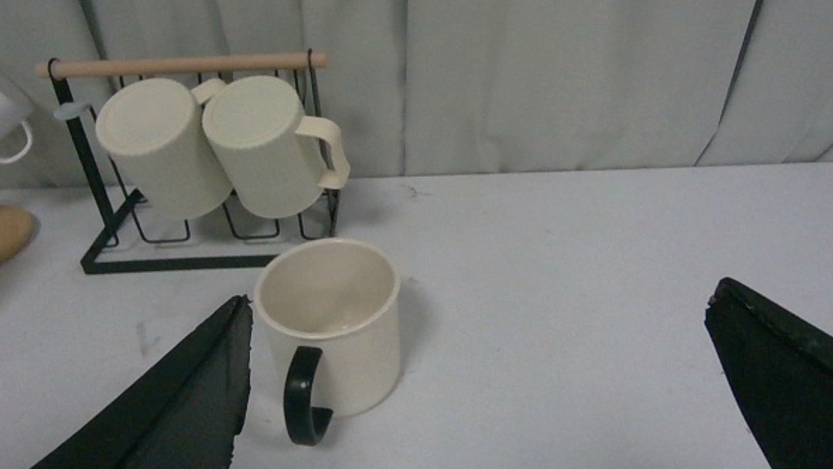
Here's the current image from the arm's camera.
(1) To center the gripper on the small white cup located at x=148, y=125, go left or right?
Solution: left
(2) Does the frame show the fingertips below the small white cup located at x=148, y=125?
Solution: yes
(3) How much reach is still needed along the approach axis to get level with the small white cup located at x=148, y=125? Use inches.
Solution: 11.8
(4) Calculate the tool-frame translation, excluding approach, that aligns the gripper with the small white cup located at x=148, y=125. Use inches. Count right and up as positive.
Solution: (-8.0, -4.2)
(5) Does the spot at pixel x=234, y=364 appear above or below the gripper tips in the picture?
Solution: below
